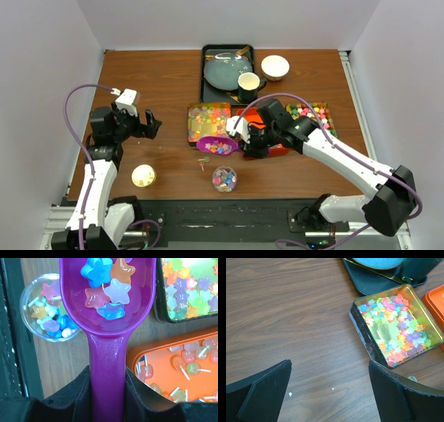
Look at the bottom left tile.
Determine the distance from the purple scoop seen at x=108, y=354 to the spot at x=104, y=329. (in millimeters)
15 mm
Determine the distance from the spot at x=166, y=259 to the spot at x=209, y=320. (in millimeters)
119 mm
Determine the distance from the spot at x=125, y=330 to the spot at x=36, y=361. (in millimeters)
225 mm
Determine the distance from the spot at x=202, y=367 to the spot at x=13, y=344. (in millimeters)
312 mm
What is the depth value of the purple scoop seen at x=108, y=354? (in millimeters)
103 mm
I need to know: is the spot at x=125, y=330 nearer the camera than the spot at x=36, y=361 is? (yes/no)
yes
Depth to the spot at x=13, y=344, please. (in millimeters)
278 mm
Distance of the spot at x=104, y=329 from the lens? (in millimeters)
102 mm
